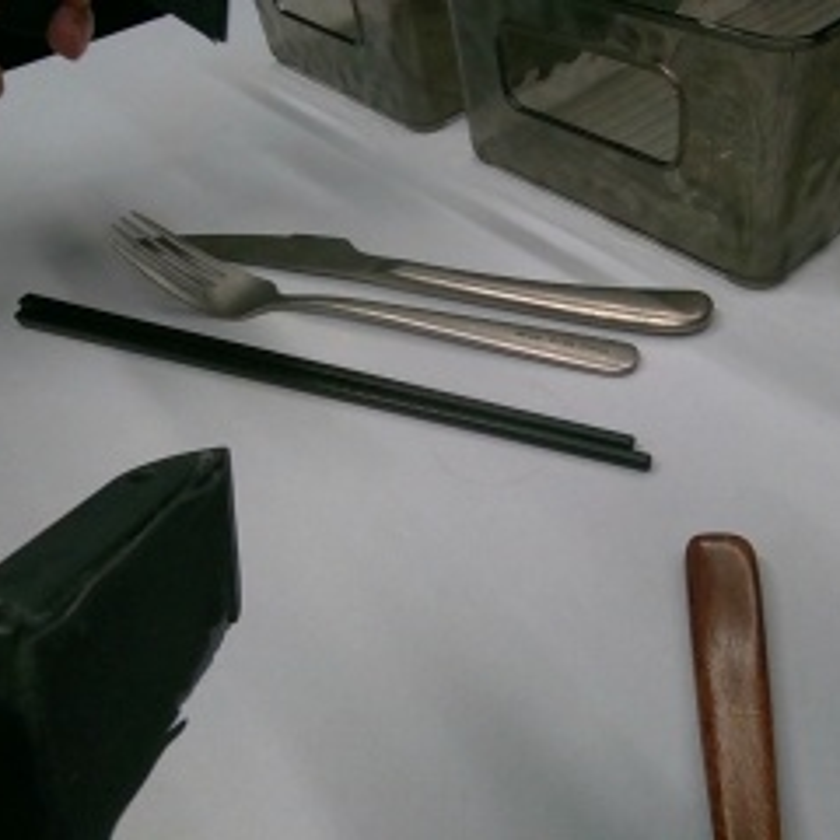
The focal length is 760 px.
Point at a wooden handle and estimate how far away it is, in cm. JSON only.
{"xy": [736, 726], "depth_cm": 14.6}
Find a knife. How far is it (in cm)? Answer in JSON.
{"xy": [645, 309], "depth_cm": 23.2}
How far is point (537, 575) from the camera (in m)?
0.180
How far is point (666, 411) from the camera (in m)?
0.210
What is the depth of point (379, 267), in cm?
26.9
